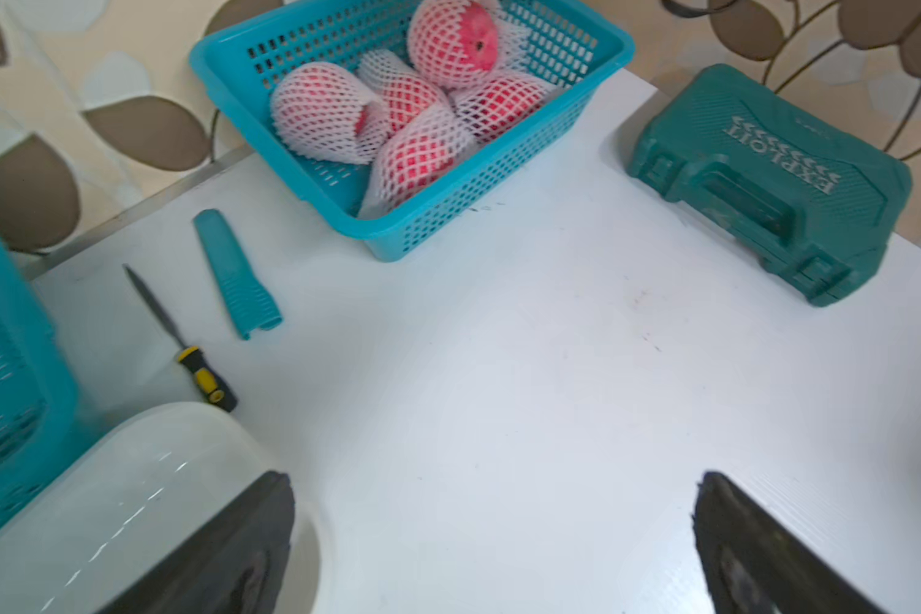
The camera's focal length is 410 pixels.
> Scanning this image left to right, as in English, would you reach the screwdriver at column 175, row 326 after or before the centre?
before
> Would nudging the camera rightward bring the white tub at column 130, row 499 closer to the middle of the view?
no
